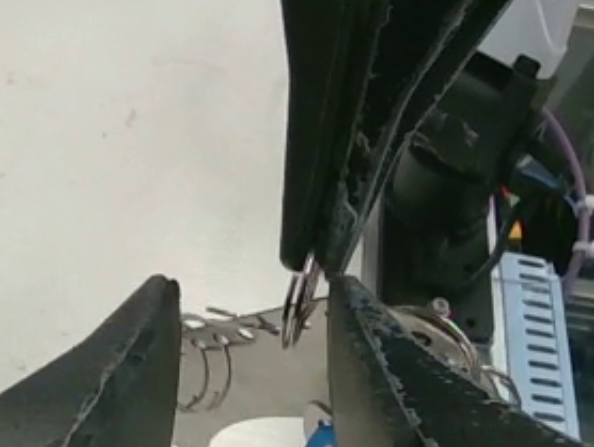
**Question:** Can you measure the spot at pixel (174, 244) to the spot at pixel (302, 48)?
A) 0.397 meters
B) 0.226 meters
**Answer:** A)

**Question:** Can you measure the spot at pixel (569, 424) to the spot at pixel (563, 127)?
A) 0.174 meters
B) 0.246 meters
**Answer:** B)

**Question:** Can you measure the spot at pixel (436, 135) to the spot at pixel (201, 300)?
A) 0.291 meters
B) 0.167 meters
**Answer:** B)

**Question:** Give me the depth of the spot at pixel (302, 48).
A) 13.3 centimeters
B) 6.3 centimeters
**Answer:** A)

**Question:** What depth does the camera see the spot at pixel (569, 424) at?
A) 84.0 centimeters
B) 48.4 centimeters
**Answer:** B)

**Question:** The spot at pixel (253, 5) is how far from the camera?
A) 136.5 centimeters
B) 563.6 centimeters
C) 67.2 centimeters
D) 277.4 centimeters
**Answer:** C)

